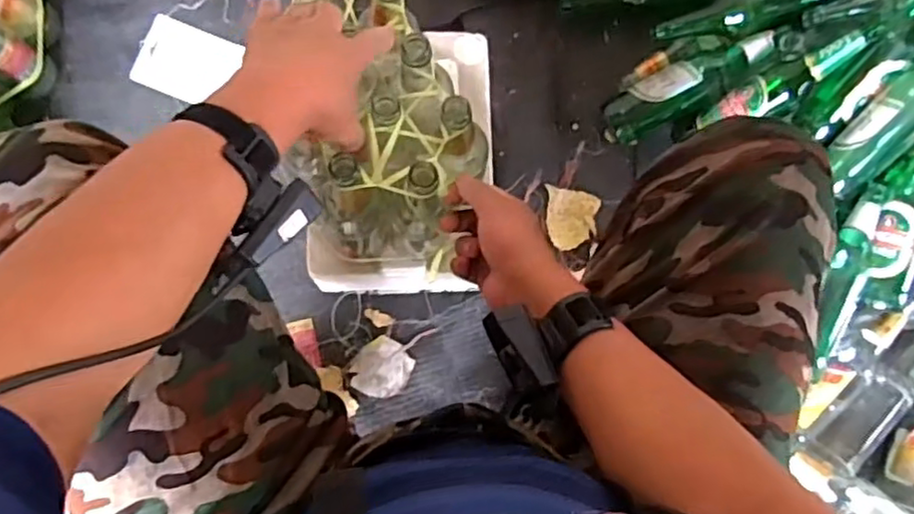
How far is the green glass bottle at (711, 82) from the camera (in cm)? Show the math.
Edge pixels: (603, 122), (801, 34)
Physical size ≈ 29.6 cm
Size in the image = √((801 - 603)² + (122 - 34)²) = 217 px
Focal length ≈ 670 px
Depth = focal length × physical size / size in the image = 670 × 29.6 / 217 = 91.4 cm
